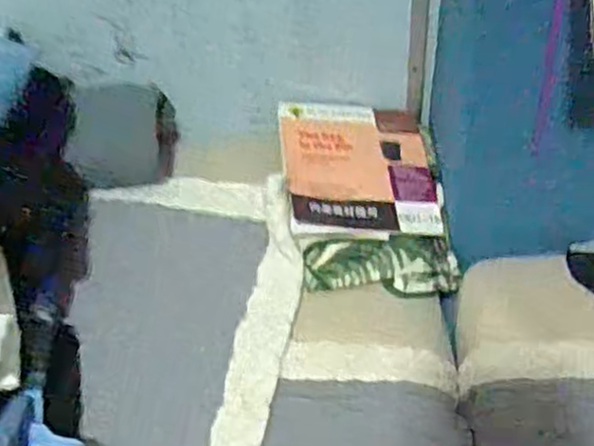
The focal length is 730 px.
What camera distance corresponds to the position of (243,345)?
2.264 feet

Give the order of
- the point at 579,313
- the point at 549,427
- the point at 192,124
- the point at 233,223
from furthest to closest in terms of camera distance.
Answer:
the point at 192,124 > the point at 233,223 > the point at 579,313 > the point at 549,427

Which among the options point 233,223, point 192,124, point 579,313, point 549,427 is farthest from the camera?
point 192,124

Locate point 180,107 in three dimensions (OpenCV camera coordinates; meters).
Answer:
(-0.134, -0.133, 0.862)

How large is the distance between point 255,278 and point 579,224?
1.105 ft

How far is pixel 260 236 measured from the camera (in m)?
0.763

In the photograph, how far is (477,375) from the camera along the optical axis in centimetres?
65.9

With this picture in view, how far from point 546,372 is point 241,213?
348 millimetres

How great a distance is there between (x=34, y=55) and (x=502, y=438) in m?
0.598

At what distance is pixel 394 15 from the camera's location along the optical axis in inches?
32.03

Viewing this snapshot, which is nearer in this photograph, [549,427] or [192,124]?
[549,427]

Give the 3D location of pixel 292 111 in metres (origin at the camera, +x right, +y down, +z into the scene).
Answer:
(-0.005, -0.128, 0.854)

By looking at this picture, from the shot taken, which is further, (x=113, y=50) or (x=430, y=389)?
(x=113, y=50)

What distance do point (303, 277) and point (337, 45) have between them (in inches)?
10.98

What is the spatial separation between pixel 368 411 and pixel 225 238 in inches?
9.25

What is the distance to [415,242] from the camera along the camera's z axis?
0.765 metres

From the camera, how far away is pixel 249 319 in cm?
70.9

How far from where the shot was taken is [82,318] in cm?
72.7

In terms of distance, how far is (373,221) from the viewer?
77.6cm

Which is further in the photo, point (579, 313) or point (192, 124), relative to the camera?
point (192, 124)

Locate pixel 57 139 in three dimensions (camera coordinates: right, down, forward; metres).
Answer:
(-0.259, -0.090, 0.818)

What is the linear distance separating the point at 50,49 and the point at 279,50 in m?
0.243

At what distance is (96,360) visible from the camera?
69.4 cm
